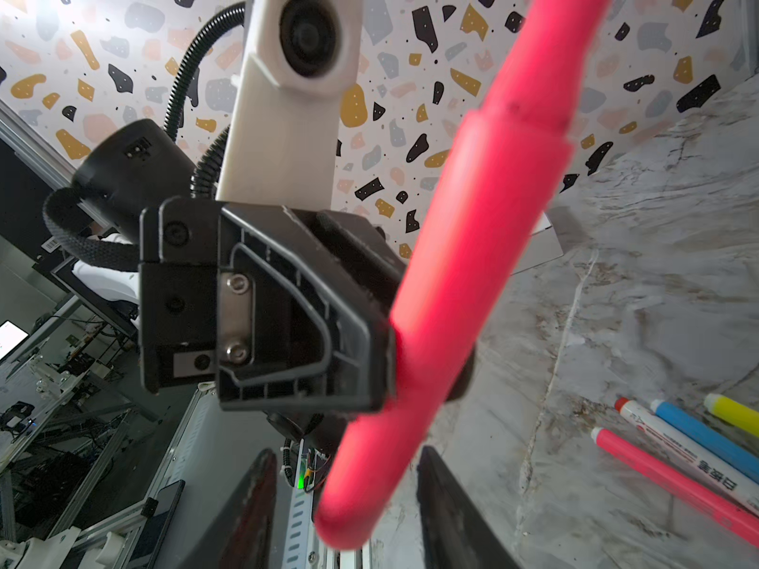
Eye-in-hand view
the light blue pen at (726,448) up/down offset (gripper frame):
down 10.8 cm
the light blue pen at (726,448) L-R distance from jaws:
right 26.3 cm
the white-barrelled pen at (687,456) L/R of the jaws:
right
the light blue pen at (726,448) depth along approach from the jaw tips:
9.0 cm
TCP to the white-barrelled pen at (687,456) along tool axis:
9.4 cm
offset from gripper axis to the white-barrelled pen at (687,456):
right 24.5 cm, down 12.0 cm
